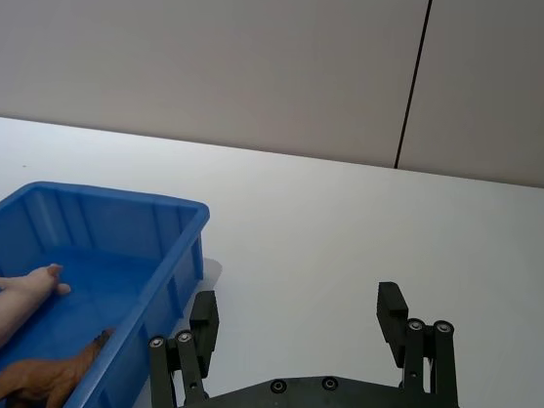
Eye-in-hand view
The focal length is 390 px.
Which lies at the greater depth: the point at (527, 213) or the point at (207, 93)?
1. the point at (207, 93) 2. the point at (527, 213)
1.
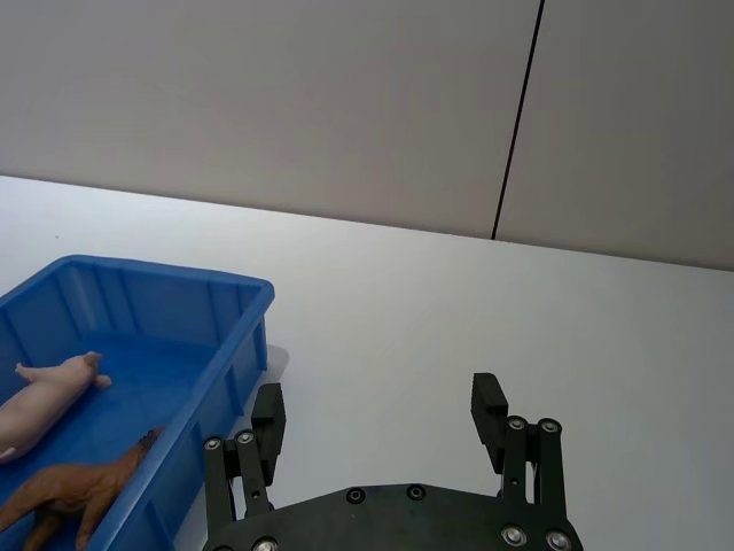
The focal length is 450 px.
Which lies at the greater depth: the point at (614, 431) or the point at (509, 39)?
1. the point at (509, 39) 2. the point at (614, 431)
1.
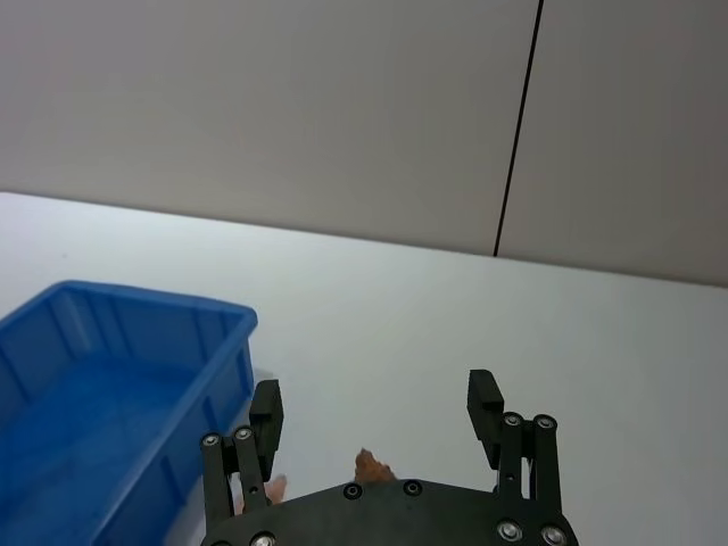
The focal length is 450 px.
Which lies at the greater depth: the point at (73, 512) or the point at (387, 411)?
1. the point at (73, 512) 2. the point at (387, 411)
2.
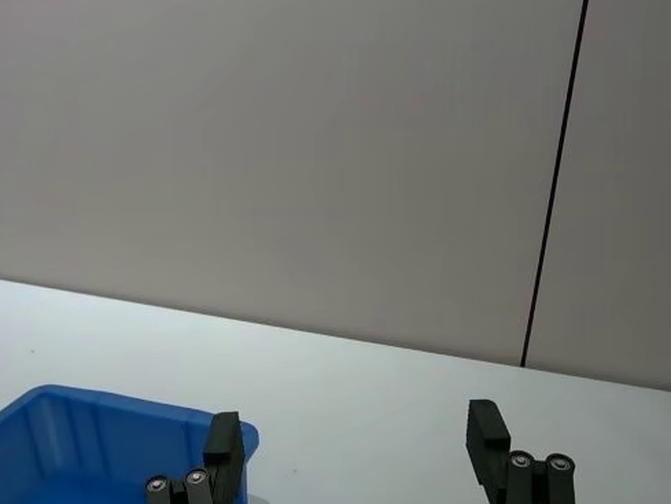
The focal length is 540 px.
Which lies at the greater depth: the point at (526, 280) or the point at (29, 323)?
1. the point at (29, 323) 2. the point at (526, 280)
1.
